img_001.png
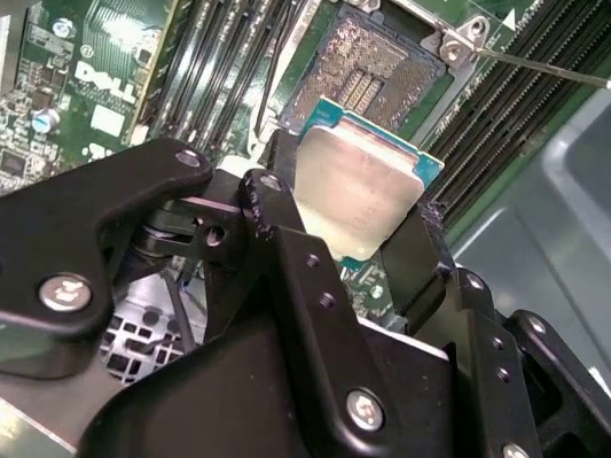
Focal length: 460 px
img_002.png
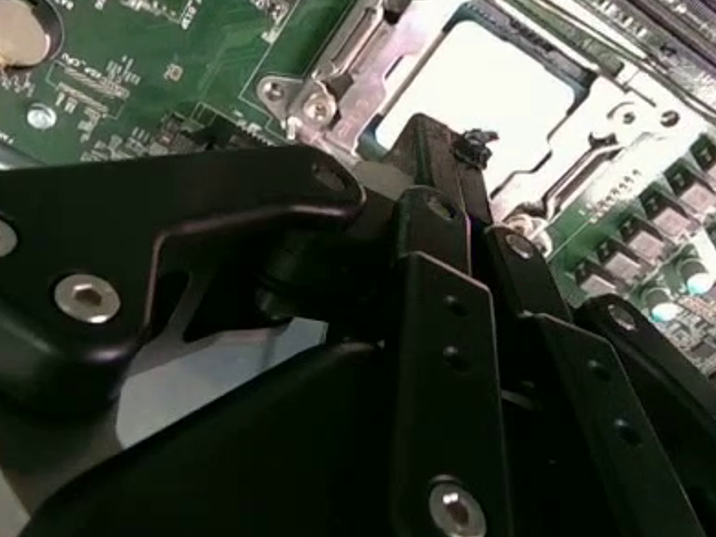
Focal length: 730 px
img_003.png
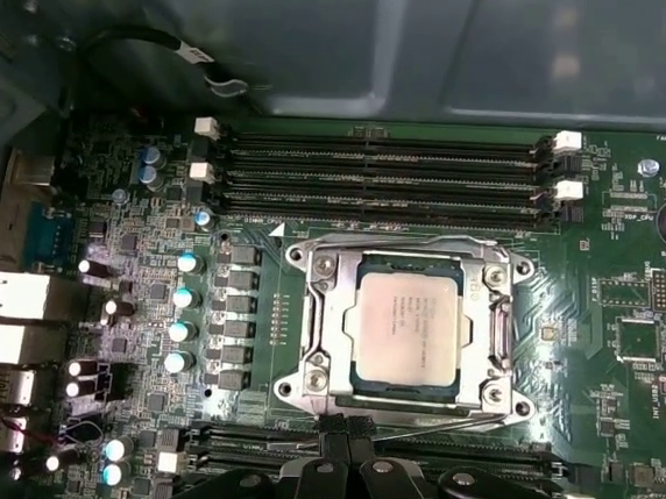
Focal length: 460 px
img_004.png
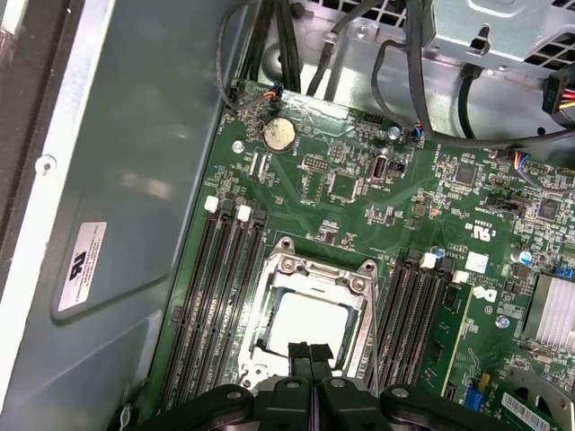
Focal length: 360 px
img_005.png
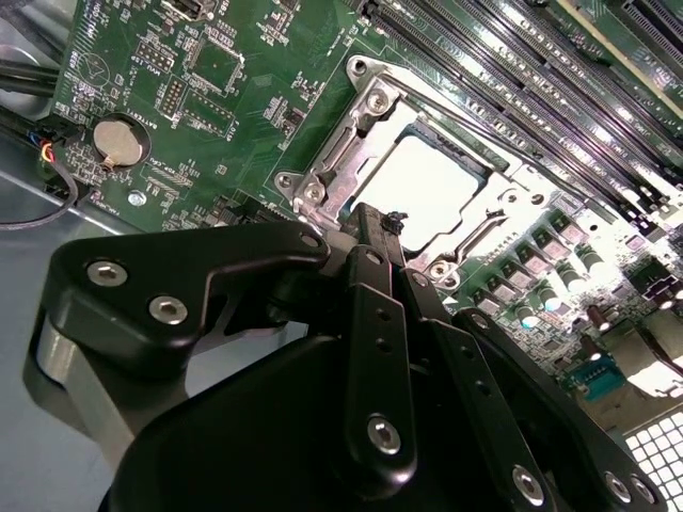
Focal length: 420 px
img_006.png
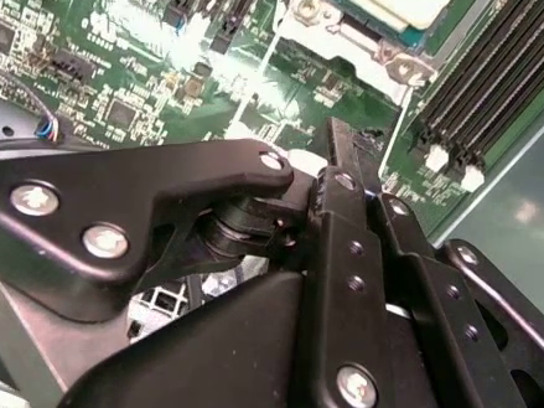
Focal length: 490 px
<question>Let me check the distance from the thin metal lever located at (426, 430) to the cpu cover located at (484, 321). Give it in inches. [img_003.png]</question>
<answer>1.9</answer>
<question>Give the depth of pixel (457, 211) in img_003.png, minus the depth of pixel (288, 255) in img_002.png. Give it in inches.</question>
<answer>3.5</answer>
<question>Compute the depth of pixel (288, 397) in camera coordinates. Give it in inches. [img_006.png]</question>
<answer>2.6</answer>
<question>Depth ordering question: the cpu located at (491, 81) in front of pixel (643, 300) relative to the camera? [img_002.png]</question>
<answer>yep</answer>
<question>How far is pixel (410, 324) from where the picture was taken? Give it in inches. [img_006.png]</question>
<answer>3.6</answer>
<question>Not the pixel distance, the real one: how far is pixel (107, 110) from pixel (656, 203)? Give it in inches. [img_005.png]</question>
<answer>8.9</answer>
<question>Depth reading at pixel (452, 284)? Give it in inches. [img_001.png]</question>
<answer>4.7</answer>
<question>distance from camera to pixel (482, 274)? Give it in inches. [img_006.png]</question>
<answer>4.4</answer>
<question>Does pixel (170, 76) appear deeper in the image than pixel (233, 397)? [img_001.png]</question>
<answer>yep</answer>
